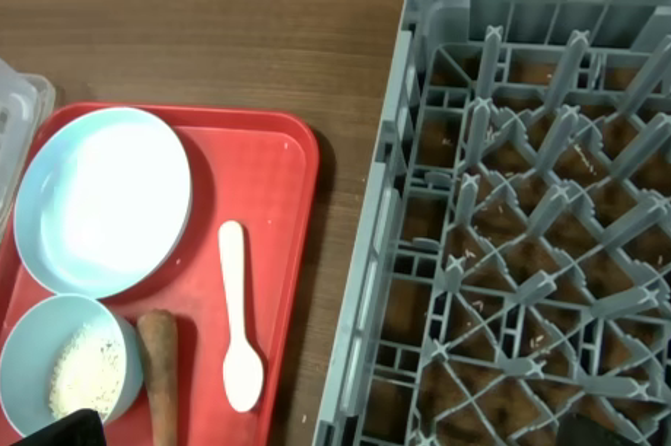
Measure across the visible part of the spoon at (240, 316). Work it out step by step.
Actual size ≈ 15.6 cm
Endpoints: (238, 223), (244, 411)
Apparent size = √((244 − 238)² + (411 − 223)²) = 188 px
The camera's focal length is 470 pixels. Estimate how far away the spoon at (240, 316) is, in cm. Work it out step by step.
Distance from the camera = focal length × actual size ÷ apparent size = 470 × 15.6 ÷ 188 = 39.0 cm
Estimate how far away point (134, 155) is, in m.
0.453
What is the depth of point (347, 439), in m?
0.341
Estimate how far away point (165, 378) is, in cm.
38.1
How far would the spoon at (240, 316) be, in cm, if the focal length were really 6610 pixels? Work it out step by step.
Distance from the camera = focal length × actual size ÷ apparent size = 6610 × 15.6 ÷ 188 = 548.5 cm
